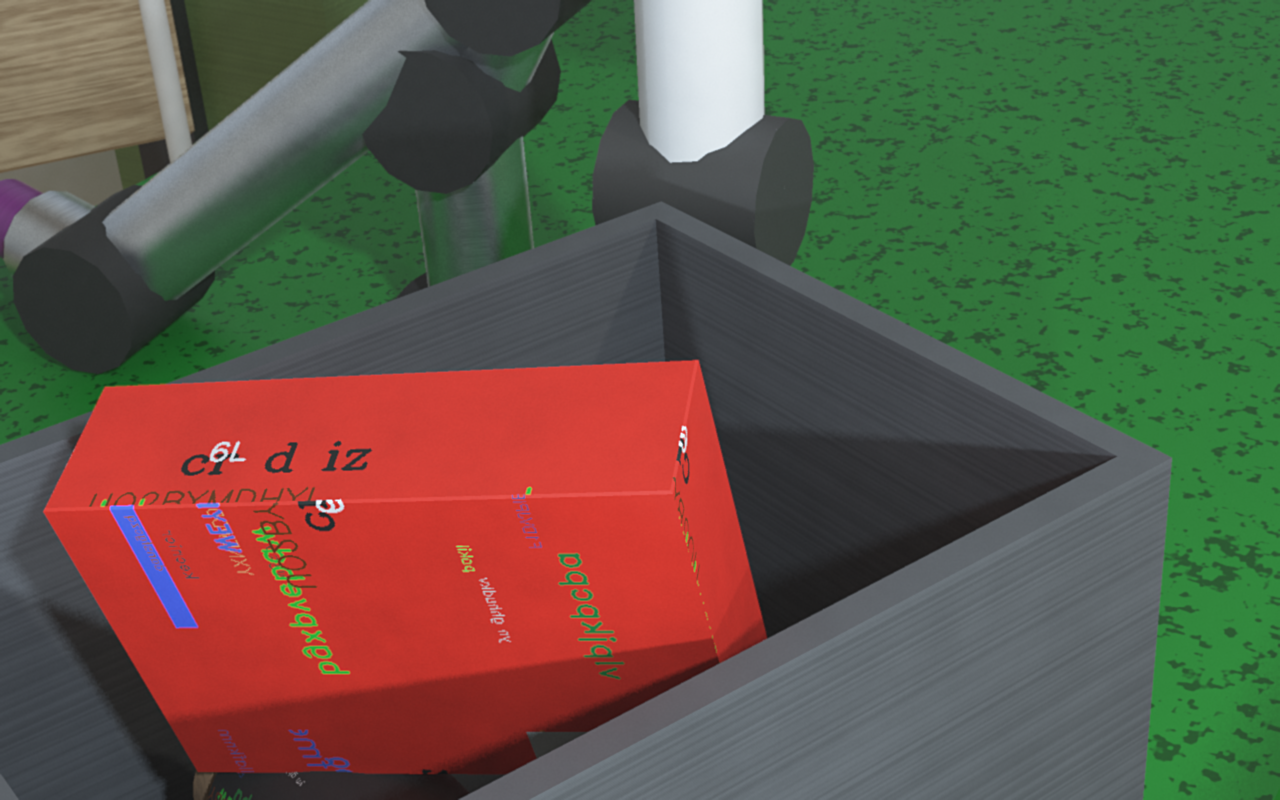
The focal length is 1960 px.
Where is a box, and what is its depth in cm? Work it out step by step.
Location: (409, 559)
Opposite edges: (90, 590), (747, 560)
Apparent size = √((747 - 90)² + (590 - 560)²) = 658 px
True size ≈ 22.4 cm
Depth = focal length · true size / apparent size = 1960 · 22.4 / 658 = 66.7 cm
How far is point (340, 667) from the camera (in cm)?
67.4
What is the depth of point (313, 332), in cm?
81.6
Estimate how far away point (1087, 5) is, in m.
1.73
